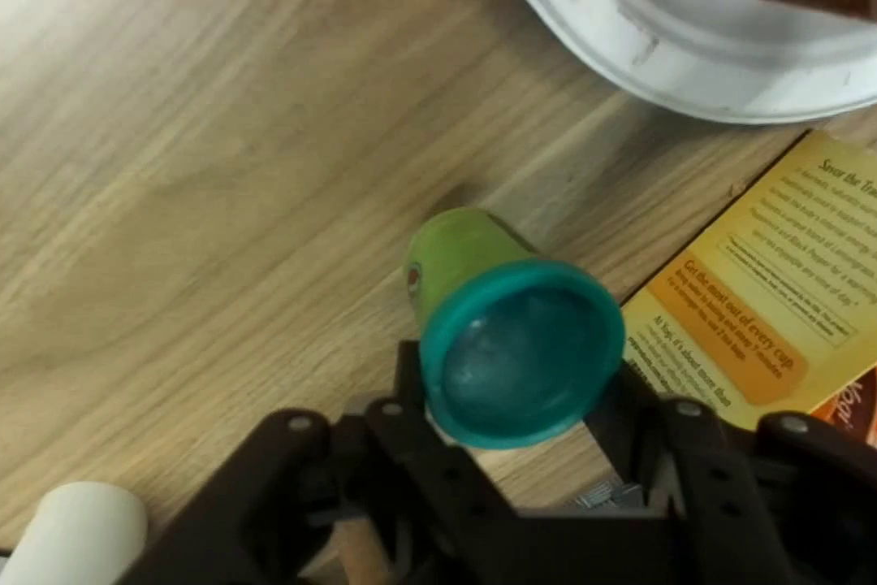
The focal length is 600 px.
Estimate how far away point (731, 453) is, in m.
0.102
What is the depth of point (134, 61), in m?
0.167
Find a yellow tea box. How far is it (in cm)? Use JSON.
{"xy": [760, 301], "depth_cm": 18.9}
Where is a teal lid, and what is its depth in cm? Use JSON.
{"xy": [524, 358], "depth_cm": 14.9}
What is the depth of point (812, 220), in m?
0.187
